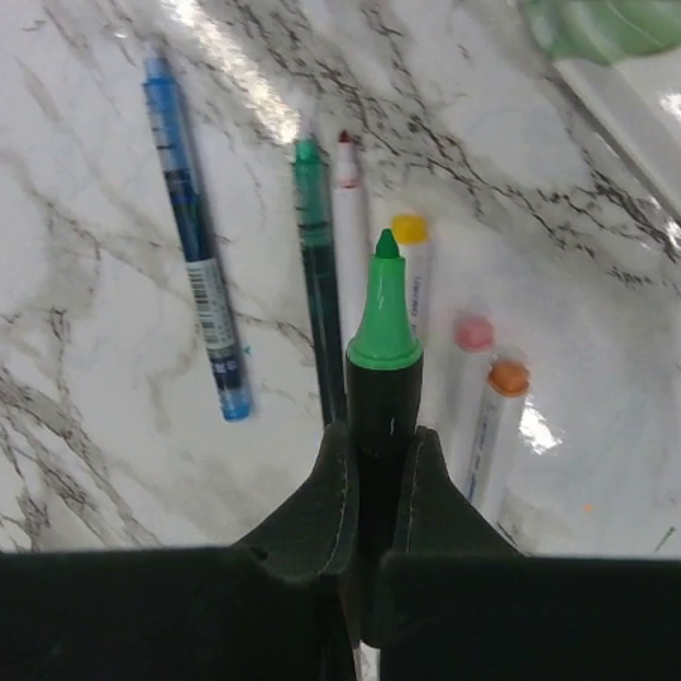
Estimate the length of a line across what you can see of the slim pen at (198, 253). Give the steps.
Physical size ≈ 11.5 cm
Edge pixels: (153, 58), (238, 419)
Size in pixels = √((238 - 153)² + (419 - 58)²) = 371 px
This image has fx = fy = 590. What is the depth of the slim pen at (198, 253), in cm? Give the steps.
Distance from the camera = focal length · physical size / size in pixels = 590 · 11.5 / 371 = 18.3 cm
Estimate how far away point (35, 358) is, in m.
0.224
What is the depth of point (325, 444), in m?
0.129
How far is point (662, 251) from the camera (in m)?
0.167
